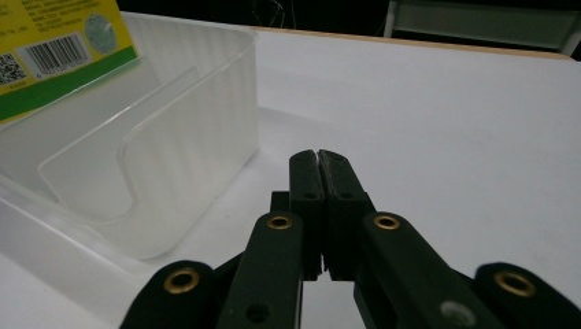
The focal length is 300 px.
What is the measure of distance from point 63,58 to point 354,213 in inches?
9.34

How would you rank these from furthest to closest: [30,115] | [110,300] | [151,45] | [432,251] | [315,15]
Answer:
[315,15]
[151,45]
[30,115]
[110,300]
[432,251]

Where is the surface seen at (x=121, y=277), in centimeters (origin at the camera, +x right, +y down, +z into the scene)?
(-9.9, 6.6, 17.3)

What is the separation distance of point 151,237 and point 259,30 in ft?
1.205

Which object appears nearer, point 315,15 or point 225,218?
point 225,218

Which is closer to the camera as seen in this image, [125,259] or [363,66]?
[125,259]

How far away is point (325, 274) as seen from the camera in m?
0.169

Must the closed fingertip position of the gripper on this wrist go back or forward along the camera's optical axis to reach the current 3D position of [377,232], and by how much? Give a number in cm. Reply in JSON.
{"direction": "back", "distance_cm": 4.5}

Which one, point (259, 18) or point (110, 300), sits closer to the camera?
point (110, 300)

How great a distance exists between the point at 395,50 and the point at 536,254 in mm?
281

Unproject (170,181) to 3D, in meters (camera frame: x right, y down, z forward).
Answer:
(-0.064, 0.009, 0.161)

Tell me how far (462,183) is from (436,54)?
0.708 ft

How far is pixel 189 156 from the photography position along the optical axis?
0.550 feet

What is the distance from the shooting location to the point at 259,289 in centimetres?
5.3

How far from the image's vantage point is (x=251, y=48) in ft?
0.608

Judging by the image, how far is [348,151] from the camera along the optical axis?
0.242m

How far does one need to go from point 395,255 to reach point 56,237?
224mm

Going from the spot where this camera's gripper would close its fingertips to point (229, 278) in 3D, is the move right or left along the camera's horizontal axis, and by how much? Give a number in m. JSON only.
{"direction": "left", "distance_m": 0.022}

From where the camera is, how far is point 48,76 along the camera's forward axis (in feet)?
0.675

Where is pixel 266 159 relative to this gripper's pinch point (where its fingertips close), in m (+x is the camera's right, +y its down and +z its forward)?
(-0.027, -0.013, 0.128)

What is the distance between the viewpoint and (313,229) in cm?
8.1

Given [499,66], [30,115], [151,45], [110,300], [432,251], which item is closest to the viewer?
[432,251]

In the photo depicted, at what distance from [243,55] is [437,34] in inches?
61.74

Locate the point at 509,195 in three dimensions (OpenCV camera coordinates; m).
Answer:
(0.151, 0.021, 0.203)

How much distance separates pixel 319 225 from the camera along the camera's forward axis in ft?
0.266

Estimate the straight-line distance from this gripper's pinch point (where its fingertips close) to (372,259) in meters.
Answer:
0.049

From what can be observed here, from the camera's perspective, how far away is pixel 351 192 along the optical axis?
80 millimetres
